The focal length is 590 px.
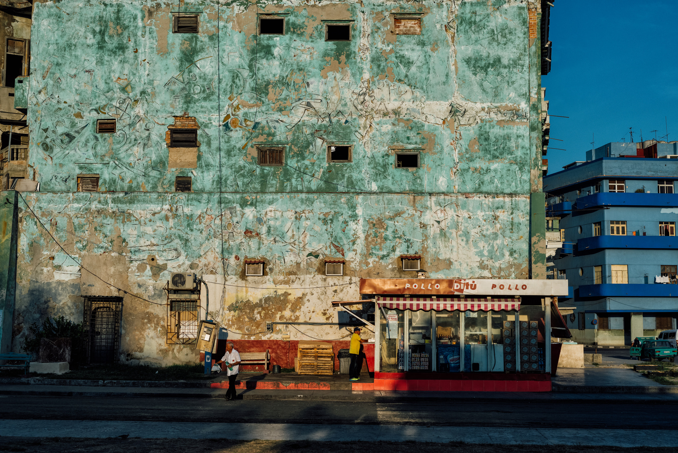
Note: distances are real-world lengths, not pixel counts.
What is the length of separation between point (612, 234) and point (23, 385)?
187ft

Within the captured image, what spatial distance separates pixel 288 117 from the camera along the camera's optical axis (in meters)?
26.4

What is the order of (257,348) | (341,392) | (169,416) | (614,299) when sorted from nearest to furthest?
(169,416)
(341,392)
(257,348)
(614,299)

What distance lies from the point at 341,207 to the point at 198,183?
6.48 m

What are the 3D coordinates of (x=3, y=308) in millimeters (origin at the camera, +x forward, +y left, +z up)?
(25547, 14567, -3561)

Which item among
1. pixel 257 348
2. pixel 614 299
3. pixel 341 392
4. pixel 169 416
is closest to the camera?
pixel 169 416

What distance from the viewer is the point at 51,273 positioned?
84.5ft

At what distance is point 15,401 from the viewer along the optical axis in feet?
56.2

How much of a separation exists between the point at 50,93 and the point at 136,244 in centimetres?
806

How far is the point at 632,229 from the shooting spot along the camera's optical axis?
61.5m

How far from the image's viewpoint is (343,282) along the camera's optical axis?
25.5m

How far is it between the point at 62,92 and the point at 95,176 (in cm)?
415

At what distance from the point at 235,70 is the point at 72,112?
760cm

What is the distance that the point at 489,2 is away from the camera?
2697 centimetres

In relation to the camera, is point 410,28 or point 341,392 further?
point 410,28

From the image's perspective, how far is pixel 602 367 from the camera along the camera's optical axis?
29766 millimetres

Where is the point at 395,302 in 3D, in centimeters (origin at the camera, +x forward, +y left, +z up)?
(2142, -206, -277)

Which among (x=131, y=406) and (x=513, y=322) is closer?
(x=131, y=406)

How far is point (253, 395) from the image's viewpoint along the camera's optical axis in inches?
735

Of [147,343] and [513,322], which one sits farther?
[147,343]

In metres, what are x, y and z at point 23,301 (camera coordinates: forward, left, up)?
(25.72, 13.80, -3.25)

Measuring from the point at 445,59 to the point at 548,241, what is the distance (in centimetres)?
1170

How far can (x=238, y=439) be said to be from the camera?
38.5 ft
